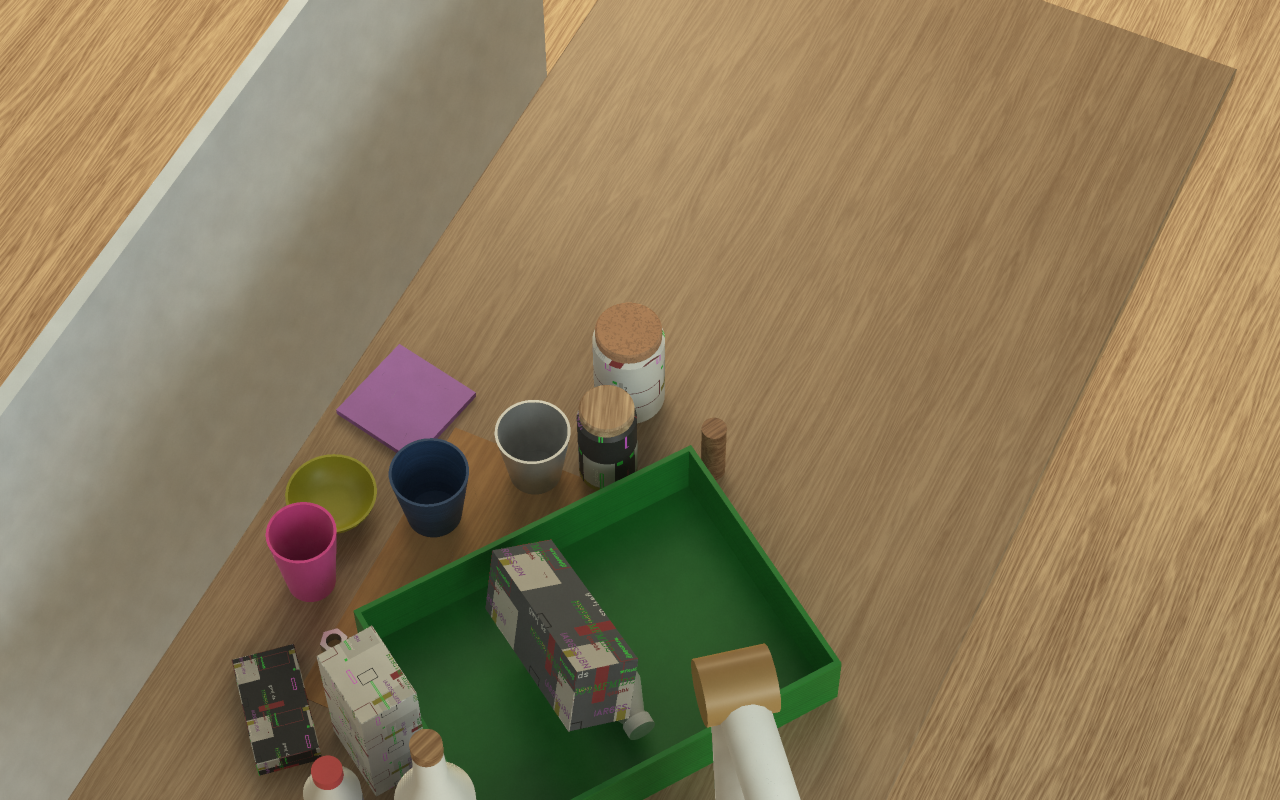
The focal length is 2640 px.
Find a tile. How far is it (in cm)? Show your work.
Pixel: (405, 400)
Endpoints: (373, 437), (437, 369)
Apparent span = sqrt((437 - 373)^2 + (437 - 369)^2) = 93 px
Real span: about 10.9 cm
Distance from the camera = focal length * real span / apparent span = 2640 * 10.9 / 93 = 309.4 cm
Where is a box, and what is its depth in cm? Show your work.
Pixel: (276, 709)
Endpoints: (245, 717), (307, 702)
Apparent span = sqrt((307 - 245)^2 + (717 - 702)^2) = 64 px
Real span: about 6.4 cm
Distance from the camera = focal length * real span / apparent span = 2640 * 6.4 / 64 = 264.0 cm
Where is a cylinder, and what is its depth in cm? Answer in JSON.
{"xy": [714, 446], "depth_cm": 281.0}
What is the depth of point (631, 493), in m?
2.80
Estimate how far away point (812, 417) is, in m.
2.91
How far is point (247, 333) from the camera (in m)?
3.21
